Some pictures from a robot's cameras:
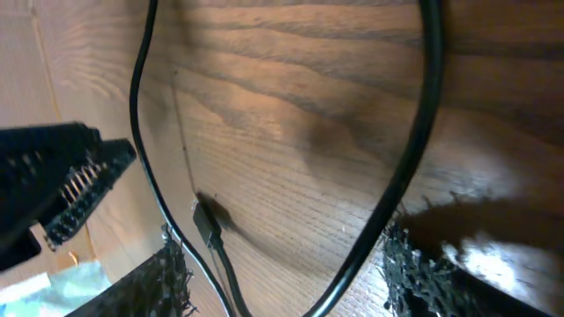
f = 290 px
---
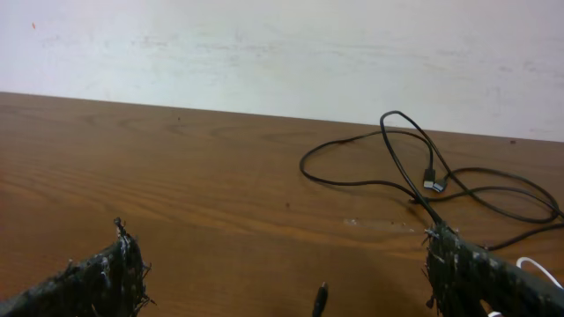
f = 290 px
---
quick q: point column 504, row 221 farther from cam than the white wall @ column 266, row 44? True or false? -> false
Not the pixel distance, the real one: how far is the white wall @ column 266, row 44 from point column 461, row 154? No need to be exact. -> about 16 inches
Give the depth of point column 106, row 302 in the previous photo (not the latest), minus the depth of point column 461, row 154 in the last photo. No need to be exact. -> -17 inches
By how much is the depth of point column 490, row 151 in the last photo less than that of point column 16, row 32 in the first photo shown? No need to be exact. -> 3 inches
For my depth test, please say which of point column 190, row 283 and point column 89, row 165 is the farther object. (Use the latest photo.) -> point column 89, row 165
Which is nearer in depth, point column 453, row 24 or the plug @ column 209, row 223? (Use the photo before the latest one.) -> point column 453, row 24
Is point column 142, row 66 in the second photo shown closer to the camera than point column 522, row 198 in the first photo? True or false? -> false
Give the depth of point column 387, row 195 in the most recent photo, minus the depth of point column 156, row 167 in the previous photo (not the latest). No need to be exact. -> 6 inches
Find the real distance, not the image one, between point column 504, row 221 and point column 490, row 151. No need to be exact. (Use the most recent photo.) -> about 8 inches
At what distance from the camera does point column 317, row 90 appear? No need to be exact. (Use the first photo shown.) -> about 4 inches
